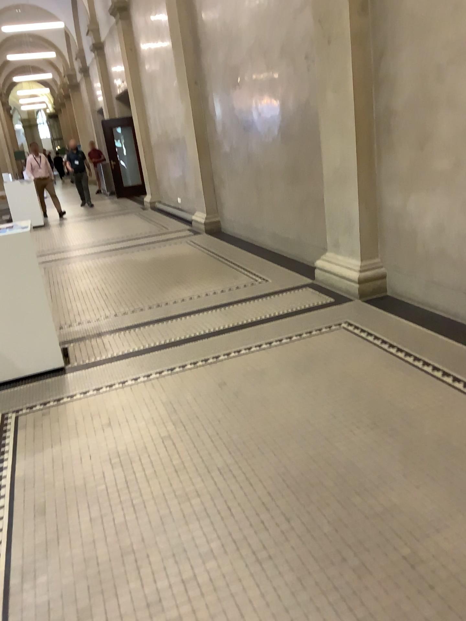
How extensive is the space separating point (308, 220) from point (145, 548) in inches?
142

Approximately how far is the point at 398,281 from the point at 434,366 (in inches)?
49.7

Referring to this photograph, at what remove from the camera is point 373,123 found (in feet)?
13.0

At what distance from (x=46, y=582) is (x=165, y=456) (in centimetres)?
78

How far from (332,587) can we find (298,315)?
2.64 meters

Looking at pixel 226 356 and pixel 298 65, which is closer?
pixel 226 356

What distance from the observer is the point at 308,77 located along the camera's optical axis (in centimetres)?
436

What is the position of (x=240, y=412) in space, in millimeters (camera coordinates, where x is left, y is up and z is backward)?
(-34, -562, -2801)

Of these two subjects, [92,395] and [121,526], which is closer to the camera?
[121,526]

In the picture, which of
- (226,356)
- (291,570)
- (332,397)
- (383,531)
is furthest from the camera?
(226,356)

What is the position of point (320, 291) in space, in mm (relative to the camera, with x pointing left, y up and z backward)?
(-790, 161, -4730)

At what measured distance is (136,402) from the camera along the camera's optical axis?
307 centimetres

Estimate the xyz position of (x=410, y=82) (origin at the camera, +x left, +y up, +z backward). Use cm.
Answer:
(-118, 152, -347)

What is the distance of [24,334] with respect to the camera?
348 cm

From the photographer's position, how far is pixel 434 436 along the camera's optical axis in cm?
238

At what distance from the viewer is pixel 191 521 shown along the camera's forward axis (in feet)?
6.72

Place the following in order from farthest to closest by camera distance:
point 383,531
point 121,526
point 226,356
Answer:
1. point 226,356
2. point 121,526
3. point 383,531

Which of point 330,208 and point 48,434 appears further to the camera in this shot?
point 330,208

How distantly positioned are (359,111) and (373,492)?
115 inches

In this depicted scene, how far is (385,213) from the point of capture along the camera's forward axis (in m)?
4.11

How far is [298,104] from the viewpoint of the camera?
4.64 m

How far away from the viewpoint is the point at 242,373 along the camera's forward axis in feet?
10.7

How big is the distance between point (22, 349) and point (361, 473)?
2.40 meters
